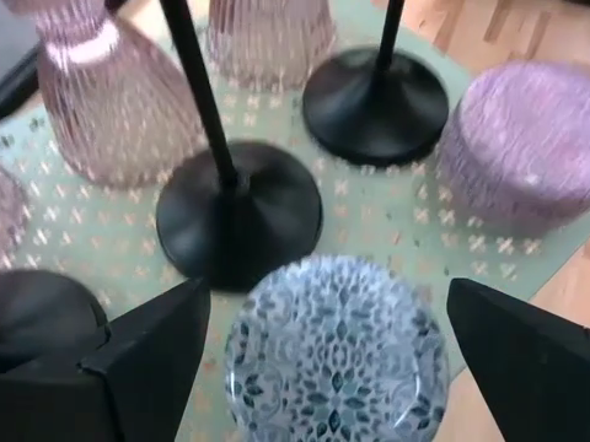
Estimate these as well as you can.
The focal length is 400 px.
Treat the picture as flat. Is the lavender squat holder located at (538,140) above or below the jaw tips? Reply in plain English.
The lavender squat holder located at (538,140) appears above the jaw tips in the picture.
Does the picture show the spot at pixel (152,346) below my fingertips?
Yes.
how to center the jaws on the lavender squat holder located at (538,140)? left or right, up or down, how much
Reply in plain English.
75 millimeters to the right and 36 millimeters up to line up with the lavender squat holder.
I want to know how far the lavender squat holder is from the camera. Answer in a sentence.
It's about 138 millimeters away.
